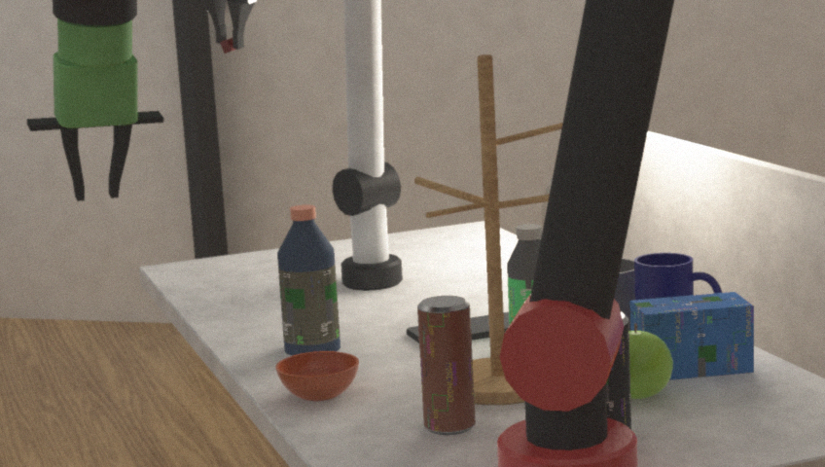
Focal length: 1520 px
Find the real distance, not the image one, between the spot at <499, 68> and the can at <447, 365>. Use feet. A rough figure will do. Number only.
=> 10
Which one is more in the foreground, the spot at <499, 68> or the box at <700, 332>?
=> box at <700, 332>
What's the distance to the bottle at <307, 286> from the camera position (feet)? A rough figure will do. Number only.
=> 6
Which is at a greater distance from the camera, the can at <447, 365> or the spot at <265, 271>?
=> spot at <265, 271>
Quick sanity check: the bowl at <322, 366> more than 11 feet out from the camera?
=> No
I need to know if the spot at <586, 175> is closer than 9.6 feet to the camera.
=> Yes
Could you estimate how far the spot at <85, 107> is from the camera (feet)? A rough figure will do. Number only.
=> 5
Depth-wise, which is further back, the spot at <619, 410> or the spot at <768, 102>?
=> spot at <768, 102>
